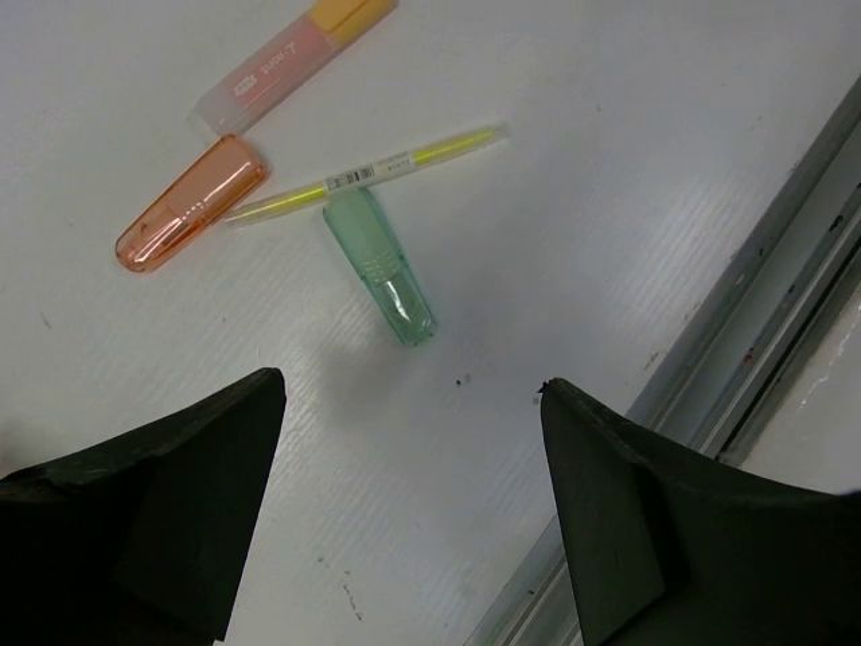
Do we move right or left to line up with the orange cap at (345, 19)? Answer in a sentence.
=> Horizontally, the orange cap at (345, 19) is offset from the gripper to the left.
Moving forward 8.6 centimeters along where it's aimed, does the hand stay short of the orange cap at (345, 19)? Return a boolean.
=> True
How far ahead of the fingertips, along the approach axis, is the thin yellow pen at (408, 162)? I need it in cm. Answer in a sentence.
=> For the fingertips to be even with the thin yellow pen, the arm must advance 15.8 centimeters.
How far should you strafe to line up with the thin yellow pen? I need it in cm. Answer in a sentence.
=> Laterally, the thin yellow pen lies away from the gripper tips by 0.7 centimeters left.
